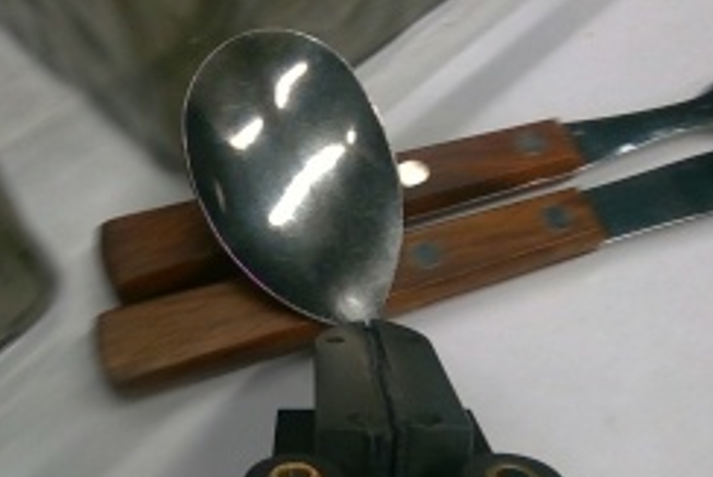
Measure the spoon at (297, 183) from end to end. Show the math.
Physical size ≈ 4.4 cm
Edge pixels: (242, 37), (348, 319)
Size in pixels = √((348 − 242)² + (319 − 37)²) = 301 px
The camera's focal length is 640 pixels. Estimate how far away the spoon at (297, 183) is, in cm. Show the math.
Depth = focal length × physical size ÷ size in pixels = 640 × 4.4 ÷ 301 = 9.4 cm
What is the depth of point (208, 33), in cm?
9.4
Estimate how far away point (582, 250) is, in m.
0.126
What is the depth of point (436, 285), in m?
0.120
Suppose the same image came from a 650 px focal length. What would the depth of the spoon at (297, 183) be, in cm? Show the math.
Depth = focal length × physical size ÷ size in pixels = 650 × 4.4 ÷ 301 = 9.5 cm
